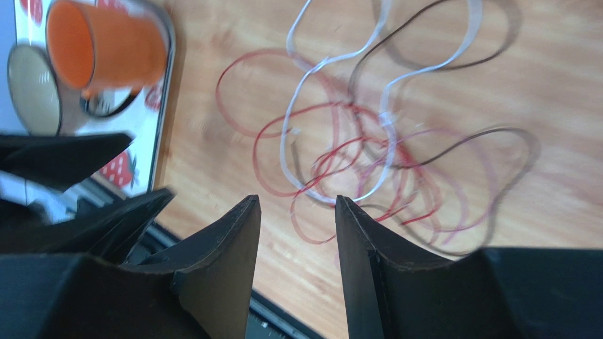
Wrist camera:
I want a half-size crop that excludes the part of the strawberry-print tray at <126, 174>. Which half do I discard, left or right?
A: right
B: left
B: left
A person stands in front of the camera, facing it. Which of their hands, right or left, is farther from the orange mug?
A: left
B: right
A: left
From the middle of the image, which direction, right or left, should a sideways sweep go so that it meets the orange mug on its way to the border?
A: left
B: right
A: left
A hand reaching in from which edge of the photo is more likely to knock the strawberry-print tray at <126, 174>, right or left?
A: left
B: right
A: left
